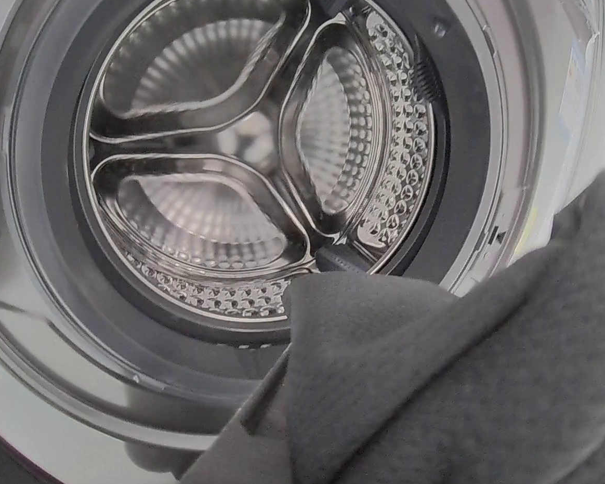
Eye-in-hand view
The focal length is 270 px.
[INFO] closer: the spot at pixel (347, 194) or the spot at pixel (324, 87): the spot at pixel (324, 87)
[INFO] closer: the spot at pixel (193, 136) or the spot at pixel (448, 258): the spot at pixel (448, 258)
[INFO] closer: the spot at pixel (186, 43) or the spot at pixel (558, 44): the spot at pixel (558, 44)
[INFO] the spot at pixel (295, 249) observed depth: 504 mm
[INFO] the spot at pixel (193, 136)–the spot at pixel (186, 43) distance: 140 mm
